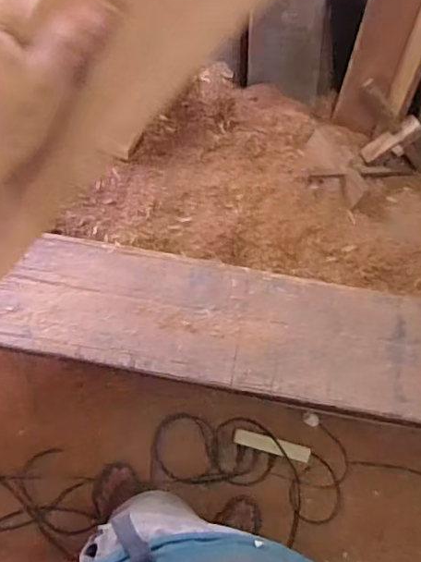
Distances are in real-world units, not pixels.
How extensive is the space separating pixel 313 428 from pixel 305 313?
2.301 ft

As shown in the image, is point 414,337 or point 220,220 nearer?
point 414,337

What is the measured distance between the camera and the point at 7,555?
4.711 feet

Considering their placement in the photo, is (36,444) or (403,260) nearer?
(403,260)

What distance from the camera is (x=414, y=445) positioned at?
1.51 m

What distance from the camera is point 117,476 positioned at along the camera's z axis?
4.888 feet

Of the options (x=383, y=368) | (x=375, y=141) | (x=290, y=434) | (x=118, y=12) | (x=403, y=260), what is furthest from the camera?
(x=290, y=434)

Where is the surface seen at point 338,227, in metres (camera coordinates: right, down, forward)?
(0.269, -0.109, 1.167)

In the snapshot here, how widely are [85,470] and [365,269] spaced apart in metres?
0.93

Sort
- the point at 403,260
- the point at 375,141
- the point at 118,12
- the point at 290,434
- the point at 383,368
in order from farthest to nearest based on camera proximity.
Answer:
the point at 290,434 > the point at 375,141 > the point at 403,260 > the point at 383,368 > the point at 118,12

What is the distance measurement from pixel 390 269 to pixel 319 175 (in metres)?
0.25

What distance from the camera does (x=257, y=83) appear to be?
1.25 metres

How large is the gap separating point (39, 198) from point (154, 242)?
0.62 meters

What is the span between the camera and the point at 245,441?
1.51 metres

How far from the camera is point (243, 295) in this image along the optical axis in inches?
35.65

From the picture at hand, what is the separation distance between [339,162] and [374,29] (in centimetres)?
25.8

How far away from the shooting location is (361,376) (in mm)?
847

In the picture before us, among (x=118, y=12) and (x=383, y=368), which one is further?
(x=383, y=368)

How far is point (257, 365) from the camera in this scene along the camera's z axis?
852 millimetres

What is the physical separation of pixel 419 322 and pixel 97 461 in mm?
998

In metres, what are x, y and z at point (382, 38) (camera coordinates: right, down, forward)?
(0.344, -0.479, 1.134)

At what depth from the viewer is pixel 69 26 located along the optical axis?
0.32 metres

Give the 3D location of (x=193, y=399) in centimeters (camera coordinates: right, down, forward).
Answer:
(-4.7, 33.3, 152.2)
